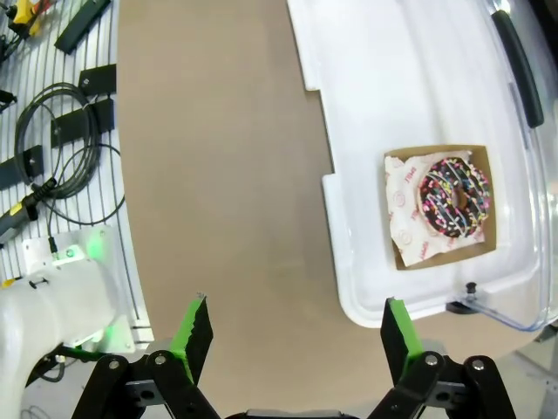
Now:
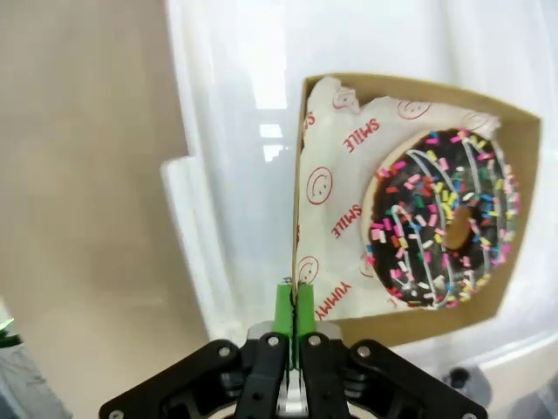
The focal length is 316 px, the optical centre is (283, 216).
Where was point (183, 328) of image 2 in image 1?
[312, 284]
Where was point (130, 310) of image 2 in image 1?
[277, 275]
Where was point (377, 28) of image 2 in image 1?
[407, 121]
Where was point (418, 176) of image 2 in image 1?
[432, 181]
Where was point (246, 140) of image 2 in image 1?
[355, 172]
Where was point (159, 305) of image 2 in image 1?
[299, 269]
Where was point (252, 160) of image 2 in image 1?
[358, 182]
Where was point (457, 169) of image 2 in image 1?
[446, 173]
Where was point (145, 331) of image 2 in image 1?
[285, 290]
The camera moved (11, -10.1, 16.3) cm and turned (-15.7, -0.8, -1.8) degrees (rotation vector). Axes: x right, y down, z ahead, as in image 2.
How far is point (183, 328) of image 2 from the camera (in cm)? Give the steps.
Match in image 1: (312, 284)
Lens distortion: too large to triangulate
Depth ≈ 20.8 cm
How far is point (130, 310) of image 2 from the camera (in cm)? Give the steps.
Match in image 1: (277, 275)
Lens distortion: too large to triangulate
Depth ≈ 20.6 cm
